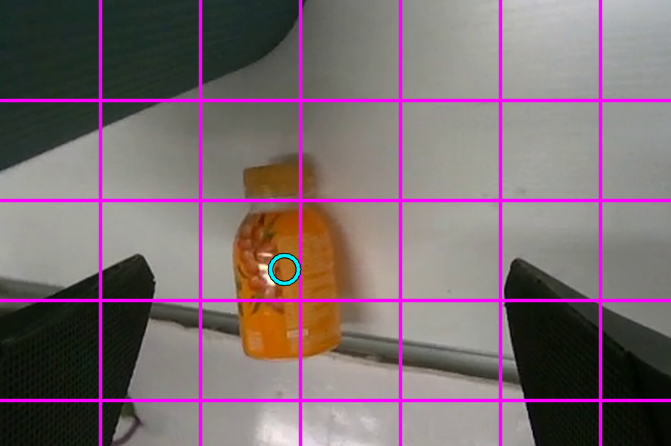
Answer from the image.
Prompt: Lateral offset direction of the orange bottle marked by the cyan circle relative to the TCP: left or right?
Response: left

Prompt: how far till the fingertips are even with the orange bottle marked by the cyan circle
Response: 10.8 centimetres

